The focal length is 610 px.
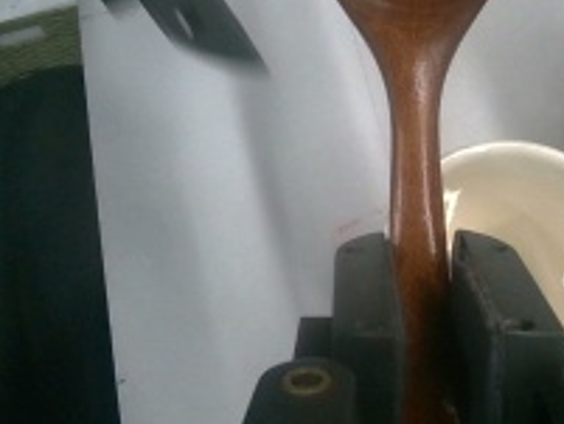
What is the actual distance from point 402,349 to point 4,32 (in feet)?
3.210

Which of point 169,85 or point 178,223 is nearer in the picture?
point 178,223

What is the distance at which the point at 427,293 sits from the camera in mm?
89

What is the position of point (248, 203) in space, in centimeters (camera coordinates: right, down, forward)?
(-1.1, -0.3, 22.7)

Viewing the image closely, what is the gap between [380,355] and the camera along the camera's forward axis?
7.1 centimetres

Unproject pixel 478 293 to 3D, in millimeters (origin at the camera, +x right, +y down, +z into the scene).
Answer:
(26, 11, 77)

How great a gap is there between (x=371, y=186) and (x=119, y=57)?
0.372ft

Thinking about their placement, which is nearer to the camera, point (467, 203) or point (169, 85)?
point (467, 203)

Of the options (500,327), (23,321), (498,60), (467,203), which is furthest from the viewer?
(23,321)

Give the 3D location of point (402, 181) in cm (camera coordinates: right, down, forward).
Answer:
(1.9, -0.5, 9.5)

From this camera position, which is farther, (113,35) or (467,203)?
(113,35)

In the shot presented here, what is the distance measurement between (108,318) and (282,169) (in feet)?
0.265

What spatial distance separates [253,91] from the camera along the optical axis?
0.796 ft

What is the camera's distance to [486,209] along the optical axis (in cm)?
16.6

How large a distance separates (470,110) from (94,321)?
196 mm

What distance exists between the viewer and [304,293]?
0.212 m

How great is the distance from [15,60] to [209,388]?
0.852m

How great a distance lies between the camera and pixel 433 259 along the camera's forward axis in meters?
0.091

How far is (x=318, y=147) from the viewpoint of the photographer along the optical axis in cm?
23.1

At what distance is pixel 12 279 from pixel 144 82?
12.9 centimetres

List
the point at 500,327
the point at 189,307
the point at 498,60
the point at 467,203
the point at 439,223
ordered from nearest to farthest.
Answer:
the point at 500,327
the point at 439,223
the point at 467,203
the point at 189,307
the point at 498,60

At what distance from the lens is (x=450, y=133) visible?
8.96 inches

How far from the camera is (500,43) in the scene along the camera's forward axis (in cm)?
23.8
